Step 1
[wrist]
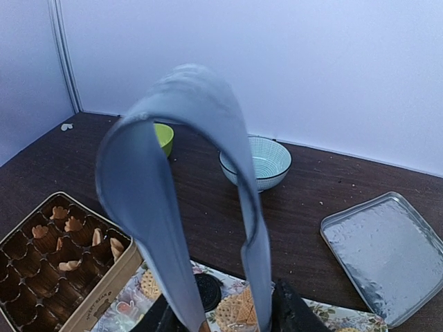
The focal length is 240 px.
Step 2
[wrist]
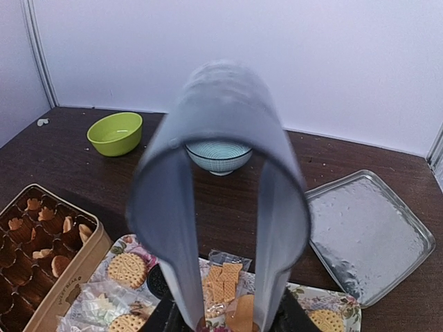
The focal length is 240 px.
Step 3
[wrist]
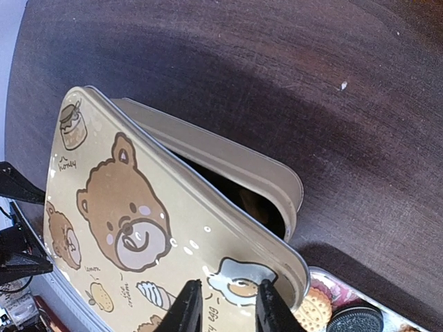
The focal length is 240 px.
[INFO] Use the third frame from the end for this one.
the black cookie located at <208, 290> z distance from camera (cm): 23.0
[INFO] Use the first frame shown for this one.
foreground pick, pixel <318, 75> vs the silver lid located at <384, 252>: silver lid located at <384, 252>
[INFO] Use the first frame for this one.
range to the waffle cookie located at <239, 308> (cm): 21.3
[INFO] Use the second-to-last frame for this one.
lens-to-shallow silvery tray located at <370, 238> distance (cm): 27.0
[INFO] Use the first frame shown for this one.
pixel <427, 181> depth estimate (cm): 37.5
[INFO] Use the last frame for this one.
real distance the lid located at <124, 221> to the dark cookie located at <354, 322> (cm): 17.1
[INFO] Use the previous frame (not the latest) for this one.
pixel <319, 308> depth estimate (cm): 20.3
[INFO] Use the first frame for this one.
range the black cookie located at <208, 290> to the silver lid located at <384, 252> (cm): 24.5
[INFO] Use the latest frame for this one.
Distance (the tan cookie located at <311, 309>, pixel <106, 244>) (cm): 15.1
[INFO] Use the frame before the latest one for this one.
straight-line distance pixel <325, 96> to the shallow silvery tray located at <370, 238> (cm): 30.0
